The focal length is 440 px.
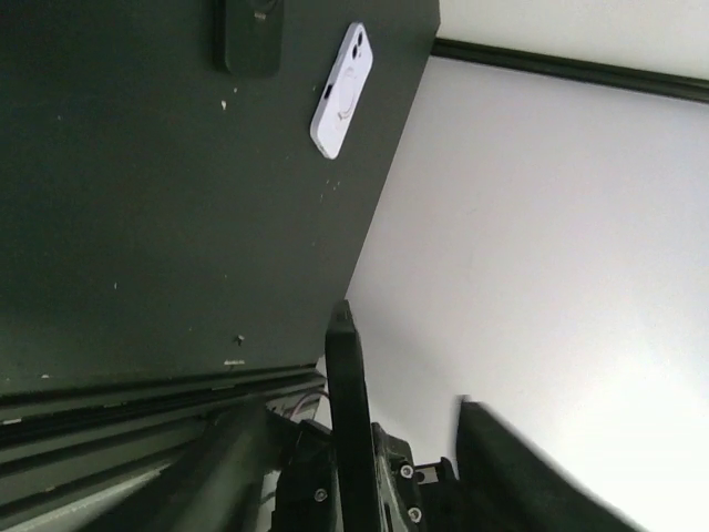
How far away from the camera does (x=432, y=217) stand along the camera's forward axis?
0.86 meters

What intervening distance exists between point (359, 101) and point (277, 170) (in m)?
0.21

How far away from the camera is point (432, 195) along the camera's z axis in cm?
87.0

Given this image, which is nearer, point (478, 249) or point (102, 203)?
point (102, 203)

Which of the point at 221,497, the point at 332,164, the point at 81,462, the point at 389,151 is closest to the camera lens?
the point at 221,497

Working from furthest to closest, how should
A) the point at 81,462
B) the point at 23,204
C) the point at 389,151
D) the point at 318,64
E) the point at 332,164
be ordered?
the point at 389,151 > the point at 332,164 > the point at 318,64 > the point at 81,462 > the point at 23,204

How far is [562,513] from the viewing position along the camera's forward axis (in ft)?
0.17

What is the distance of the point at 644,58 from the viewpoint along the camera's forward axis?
76.8 cm

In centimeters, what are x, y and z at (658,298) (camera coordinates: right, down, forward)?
(52.0, 4.9, 74.0)

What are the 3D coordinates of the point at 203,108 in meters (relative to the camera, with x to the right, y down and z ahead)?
(-0.114, -0.121, 0.325)

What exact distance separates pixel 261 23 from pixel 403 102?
1.589ft

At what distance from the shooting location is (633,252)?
0.76 meters

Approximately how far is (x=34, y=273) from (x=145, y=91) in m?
0.13

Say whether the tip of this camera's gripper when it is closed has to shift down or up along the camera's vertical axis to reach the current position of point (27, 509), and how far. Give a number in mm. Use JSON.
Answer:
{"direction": "down", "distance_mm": 125}

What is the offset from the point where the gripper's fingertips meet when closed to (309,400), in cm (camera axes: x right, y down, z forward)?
(-8.3, 20.2, 68.8)

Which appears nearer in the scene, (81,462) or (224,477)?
(224,477)

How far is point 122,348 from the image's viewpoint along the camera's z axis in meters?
0.32

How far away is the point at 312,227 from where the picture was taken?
580 millimetres

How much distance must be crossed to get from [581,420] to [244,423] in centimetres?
80.9

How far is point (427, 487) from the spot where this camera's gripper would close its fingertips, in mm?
164

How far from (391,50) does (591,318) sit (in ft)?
1.84

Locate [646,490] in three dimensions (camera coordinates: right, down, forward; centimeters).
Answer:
(47.2, 35.8, 70.0)

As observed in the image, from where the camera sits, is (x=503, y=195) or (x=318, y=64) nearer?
(x=318, y=64)

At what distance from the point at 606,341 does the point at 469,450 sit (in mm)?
795

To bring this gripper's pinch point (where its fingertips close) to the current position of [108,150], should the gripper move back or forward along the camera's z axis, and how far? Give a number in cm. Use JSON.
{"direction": "forward", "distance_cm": 16.6}

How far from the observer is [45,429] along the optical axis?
0.931ft

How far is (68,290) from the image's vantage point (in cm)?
26.6
